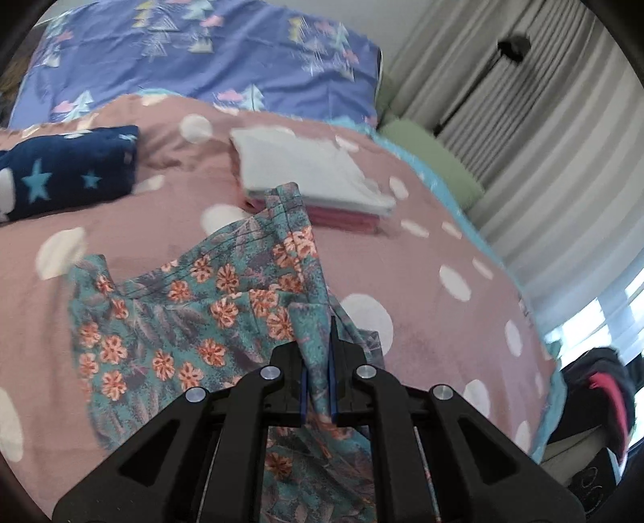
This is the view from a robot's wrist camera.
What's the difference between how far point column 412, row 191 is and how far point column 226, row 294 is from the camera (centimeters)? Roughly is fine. Approximately 50 centimeters.
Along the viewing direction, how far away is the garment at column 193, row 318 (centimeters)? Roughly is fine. Estimated at 14 centimeters.
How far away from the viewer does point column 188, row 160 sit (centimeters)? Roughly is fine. Looks like 38 centimeters.
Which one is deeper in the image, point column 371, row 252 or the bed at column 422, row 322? Point column 371, row 252 is more distant.
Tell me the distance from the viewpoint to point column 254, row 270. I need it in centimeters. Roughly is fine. 15 centimeters or so.
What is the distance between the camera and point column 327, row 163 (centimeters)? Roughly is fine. Its depth is about 41 centimeters.
